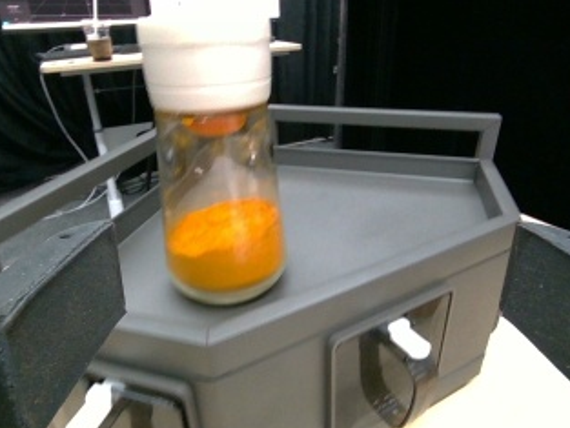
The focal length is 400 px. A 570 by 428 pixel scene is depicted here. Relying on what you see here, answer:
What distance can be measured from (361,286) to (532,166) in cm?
99.0

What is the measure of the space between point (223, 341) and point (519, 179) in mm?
1085

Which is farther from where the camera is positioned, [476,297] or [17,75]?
[17,75]

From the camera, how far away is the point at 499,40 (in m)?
1.010

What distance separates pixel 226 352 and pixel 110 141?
6.578 feet

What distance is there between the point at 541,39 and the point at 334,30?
5.953ft

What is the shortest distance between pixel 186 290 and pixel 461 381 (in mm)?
222

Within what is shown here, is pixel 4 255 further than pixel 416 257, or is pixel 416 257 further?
pixel 4 255

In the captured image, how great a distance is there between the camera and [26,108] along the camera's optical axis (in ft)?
6.056

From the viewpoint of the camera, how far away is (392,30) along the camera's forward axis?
1.321m

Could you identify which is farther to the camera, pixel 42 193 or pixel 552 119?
pixel 552 119

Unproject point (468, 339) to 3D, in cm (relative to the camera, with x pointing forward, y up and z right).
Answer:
(27.3, -8.6, 12.6)

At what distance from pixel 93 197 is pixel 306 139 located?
1493mm

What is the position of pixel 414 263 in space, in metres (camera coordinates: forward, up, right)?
(0.206, -0.026, 0.067)

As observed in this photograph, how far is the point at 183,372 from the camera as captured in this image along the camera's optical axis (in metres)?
0.170

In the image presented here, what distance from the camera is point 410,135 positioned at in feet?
5.066

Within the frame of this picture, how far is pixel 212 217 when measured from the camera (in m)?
0.188

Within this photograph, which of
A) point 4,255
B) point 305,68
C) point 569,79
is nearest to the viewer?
point 569,79

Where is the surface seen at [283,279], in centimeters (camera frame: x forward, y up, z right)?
(23.1, -3.8, -0.1)

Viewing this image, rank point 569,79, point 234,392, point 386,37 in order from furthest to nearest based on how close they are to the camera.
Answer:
point 386,37 → point 569,79 → point 234,392

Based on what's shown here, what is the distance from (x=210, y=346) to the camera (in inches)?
6.33

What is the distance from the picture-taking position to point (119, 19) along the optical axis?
180.3 centimetres

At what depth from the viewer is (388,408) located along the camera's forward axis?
23.5 cm
